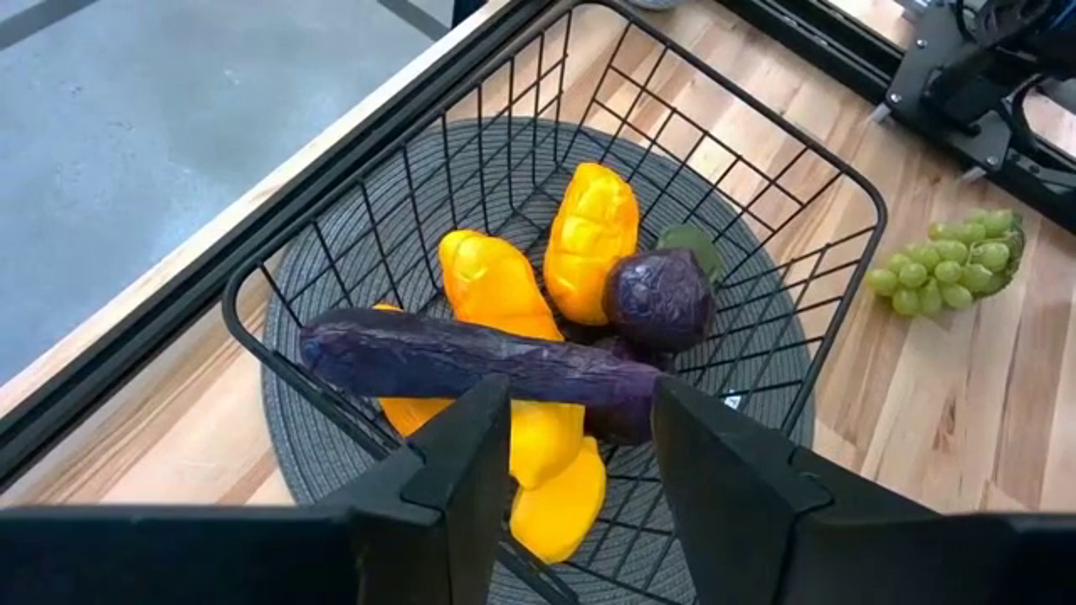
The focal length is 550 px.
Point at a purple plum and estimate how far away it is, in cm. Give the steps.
Location: (661, 294)
Endpoints: (661, 249), (661, 352)
Apparent span = 352 - 249 = 103 px
Real span ~ 5.6 cm
Depth = focal length * real span / apparent span = 550 * 5.6 / 103 = 29.9 cm
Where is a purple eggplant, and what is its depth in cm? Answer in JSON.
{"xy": [488, 357], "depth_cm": 24.5}
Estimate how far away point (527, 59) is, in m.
0.462
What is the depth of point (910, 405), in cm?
40.8
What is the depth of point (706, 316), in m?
0.293
